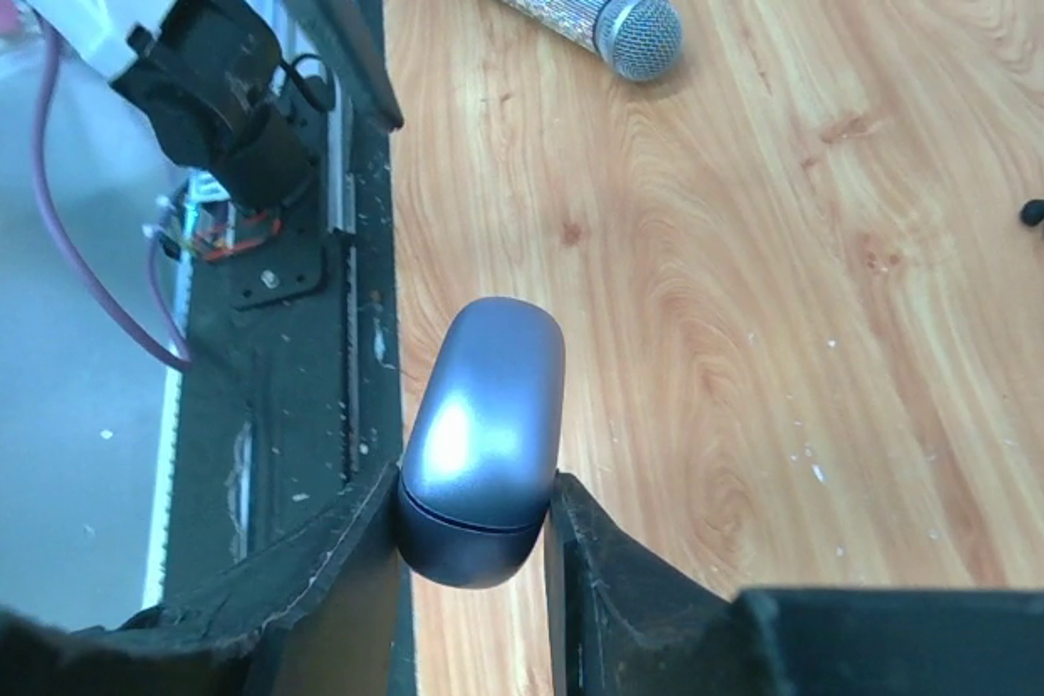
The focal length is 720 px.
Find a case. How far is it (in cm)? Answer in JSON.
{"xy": [482, 436], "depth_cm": 12.0}
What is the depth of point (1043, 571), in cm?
30.4
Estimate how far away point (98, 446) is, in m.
0.48
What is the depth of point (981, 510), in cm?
32.0
